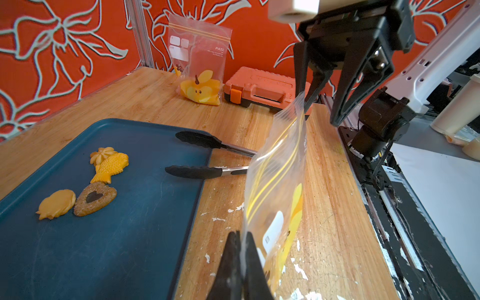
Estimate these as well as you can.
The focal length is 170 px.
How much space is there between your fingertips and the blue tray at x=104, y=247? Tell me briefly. The blue tray at x=104, y=247 is 23.5 cm away.
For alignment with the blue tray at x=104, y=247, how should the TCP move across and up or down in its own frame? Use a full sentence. It's 18.3 cm to the left and 12.4 cm down in the gripper's frame.
